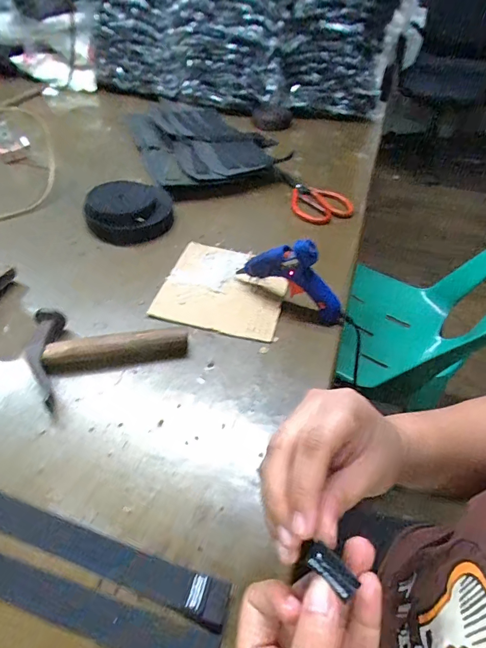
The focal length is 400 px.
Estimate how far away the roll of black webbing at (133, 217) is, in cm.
60.4
